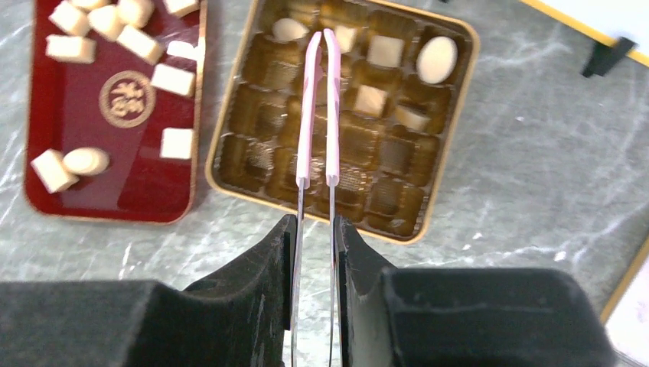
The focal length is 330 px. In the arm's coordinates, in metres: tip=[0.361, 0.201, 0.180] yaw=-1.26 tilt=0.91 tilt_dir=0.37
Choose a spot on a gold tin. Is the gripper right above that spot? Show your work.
Gold tin: at (392, 156)
Spot straight below the gripper: (340, 207)
Error right in the image ≈ 0.047 m
Error up in the image ≈ 0.045 m
Image right, in the arm's axes = (cos(yaw), sin(yaw)) = (cos(-1.26), sin(-1.26)) = (0.306, -0.952)
Image up, in the arm's axes = (-sin(yaw), cos(yaw)) = (0.952, 0.306)
Move = error right × image right + error up × image up = 0.047 × (0.306, -0.952) + 0.045 × (0.952, 0.306) = (0.057, -0.031) m
Goal = tip + move = (0.361, 0.201) + (0.057, -0.031) = (0.418, 0.170) m
Length of the move = √(0.057² + (-0.031)²) = 0.065 m
Lined up (within 0.02 m)? 0.065 ≥ 0.02, so no
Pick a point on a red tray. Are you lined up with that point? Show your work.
Red tray: at (142, 191)
Spot straight below the gripper: (340, 207)
Error right in the image ≈ -0.196 m
Error up in the image ≈ 0.016 m
Image right, in the arm's axes = (cos(yaw), sin(yaw)) = (cos(-1.26), sin(-1.26)) = (0.306, -0.952)
Image up, in the arm's axes = (-sin(yaw), cos(yaw)) = (0.952, 0.306)
Move = error right × image right + error up × image up = -0.196 × (0.306, -0.952) + 0.016 × (0.952, 0.306) = (-0.045, 0.191) m
Goal = tip + move = (0.361, 0.201) + (-0.045, 0.191) = (0.316, 0.392) m
Length of the move = √((-0.045)² + 0.191²) = 0.196 m
Lined up (within 0.02 m)? 0.196 ≥ 0.02, so no
